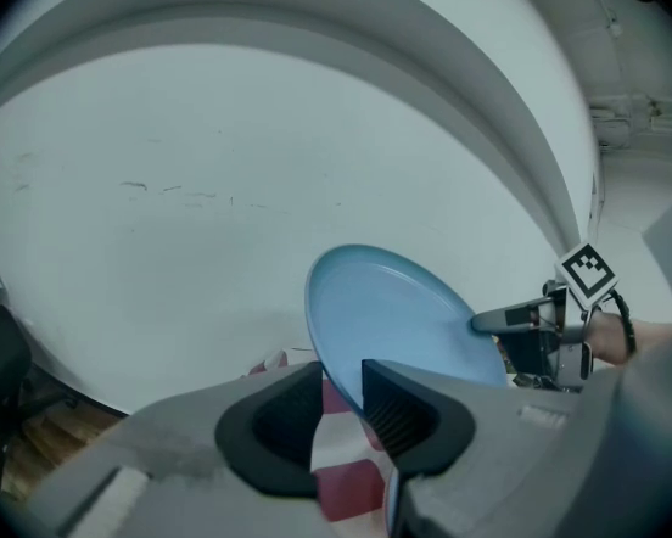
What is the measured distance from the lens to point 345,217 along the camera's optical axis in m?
0.395

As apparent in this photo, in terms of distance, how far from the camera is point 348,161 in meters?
0.359

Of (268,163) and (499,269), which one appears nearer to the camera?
(268,163)

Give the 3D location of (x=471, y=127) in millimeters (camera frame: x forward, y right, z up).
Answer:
(404, 421, 437)

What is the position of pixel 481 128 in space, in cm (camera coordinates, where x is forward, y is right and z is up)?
(41.2, 47.3, 45.4)

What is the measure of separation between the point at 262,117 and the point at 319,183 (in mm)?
180

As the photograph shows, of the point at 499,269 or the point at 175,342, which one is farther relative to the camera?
the point at 499,269

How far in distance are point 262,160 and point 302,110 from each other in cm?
13.5

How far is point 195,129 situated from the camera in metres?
0.256

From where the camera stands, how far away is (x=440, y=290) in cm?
22.4

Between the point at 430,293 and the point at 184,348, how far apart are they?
0.566m

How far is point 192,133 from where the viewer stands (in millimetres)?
257

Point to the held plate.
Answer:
(410, 318)

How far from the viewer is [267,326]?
420 millimetres

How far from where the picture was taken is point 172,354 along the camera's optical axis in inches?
14.60

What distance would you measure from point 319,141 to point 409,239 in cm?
31.7

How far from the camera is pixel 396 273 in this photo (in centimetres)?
21.1

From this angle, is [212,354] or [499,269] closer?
[212,354]
